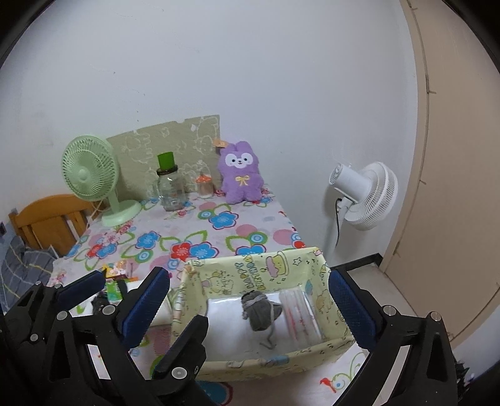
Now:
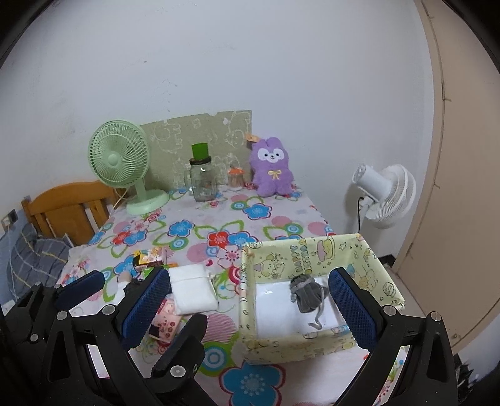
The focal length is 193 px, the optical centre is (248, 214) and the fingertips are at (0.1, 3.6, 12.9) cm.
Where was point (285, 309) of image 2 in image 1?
[236, 326]
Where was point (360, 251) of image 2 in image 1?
[317, 267]
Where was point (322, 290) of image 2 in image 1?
[272, 309]
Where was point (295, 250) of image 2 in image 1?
[241, 268]
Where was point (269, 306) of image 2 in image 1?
[219, 323]
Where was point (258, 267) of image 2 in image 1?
[206, 283]
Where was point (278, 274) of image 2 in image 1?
[228, 290]
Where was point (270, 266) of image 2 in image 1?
[218, 282]
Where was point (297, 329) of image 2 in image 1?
[249, 348]
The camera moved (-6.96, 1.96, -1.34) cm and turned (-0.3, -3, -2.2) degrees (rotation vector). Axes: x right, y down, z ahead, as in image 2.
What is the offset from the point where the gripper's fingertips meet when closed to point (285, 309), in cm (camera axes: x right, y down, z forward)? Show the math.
Same point in image 1: (236, 326)
Lens distortion: too large to triangulate
Depth by eye ≈ 27.3 cm
Right of the camera ≈ 5.8 cm
Down from the camera ≈ 14.9 cm
From the fingertips = (right, down, depth) − fingertips = (5.8, 14.9, 27.3) − (0.1, 3.6, 12.9) = (5.7, 11.3, 14.4) cm
Would closing now pinch that exact spot? no
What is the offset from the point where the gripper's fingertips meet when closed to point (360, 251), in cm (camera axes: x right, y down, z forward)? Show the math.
Same point in image 1: (317, 267)
Lens distortion: too large to triangulate
Depth by eye ≈ 26.4 cm
Right of the camera ≈ 17.8 cm
Down from the camera ≈ 6.0 cm
From the fingertips = (right, down, depth) − fingertips = (17.8, 6.0, 26.4) − (0.1, 3.6, 12.9) = (17.7, 2.4, 13.5) cm
Would closing now pinch that exact spot? no
